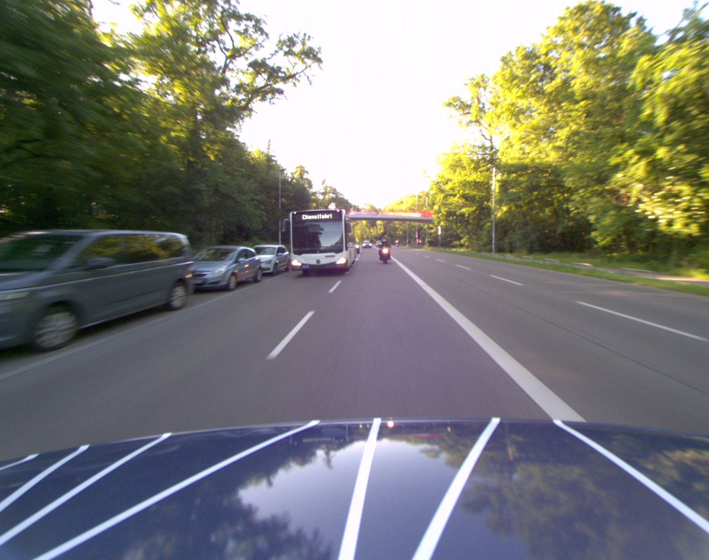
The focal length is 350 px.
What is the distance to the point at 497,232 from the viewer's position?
3454cm

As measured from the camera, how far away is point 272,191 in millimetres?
35108

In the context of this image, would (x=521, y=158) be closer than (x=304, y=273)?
No

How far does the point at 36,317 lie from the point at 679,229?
1921 centimetres

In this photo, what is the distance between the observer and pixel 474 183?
41.2 meters

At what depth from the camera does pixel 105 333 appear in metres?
7.37

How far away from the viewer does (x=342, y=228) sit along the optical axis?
1549cm

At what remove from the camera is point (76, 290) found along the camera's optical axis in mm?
6054

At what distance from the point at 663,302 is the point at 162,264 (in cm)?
1142

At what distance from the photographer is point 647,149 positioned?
13.9 metres

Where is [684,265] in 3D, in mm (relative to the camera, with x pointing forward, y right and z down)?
(13816, 13916, -595)

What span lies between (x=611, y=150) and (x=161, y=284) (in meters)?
21.1

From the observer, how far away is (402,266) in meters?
20.6

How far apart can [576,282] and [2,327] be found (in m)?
13.9

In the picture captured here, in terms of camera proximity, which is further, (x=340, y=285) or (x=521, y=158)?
(x=521, y=158)

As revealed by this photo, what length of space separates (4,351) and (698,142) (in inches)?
877

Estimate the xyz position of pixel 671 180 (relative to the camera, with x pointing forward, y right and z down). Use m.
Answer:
(12.94, 12.85, -4.00)

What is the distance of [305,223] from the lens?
15.6 metres

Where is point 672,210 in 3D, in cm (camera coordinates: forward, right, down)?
(1329, 1310, -285)

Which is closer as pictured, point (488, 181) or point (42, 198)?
point (42, 198)

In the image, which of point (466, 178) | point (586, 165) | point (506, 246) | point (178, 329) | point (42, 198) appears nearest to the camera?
point (178, 329)

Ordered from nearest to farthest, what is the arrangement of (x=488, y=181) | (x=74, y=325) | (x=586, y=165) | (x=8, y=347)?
1. (x=8, y=347)
2. (x=74, y=325)
3. (x=586, y=165)
4. (x=488, y=181)

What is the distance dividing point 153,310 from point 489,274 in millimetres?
12161
